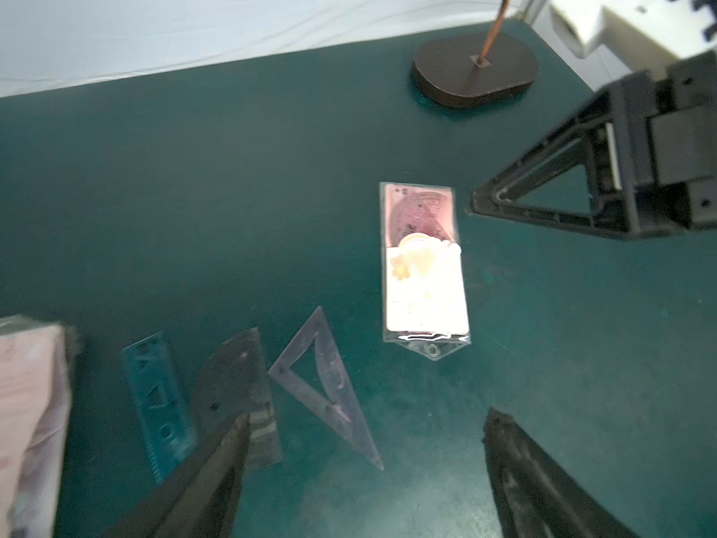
> Say which is nearer to the lens: the spot at column 177, row 491 or the spot at column 20, row 352. Format: JSON
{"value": "spot at column 177, row 491"}
> How long would a straight line from the spot at column 628, row 168 to the blue ruler at column 157, row 401 be? Use cm. Format: JSON
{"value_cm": 31.7}
> In the actual world, the bench at column 174, row 186 is how far from the spot at column 20, row 352? Use cm. Format: JSON
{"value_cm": 16.7}
> Say the depth of the bench at column 174, row 186. Use cm. Format: JSON
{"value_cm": 30.7}
> How far into the scene is the blue ruler at column 157, row 401, counting from the camera? Use cm. Format: JSON
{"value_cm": 23.4}
> What's the distance from my viewpoint to the spot at column 344, row 422? Use cm. Format: JSON
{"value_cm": 24.3}
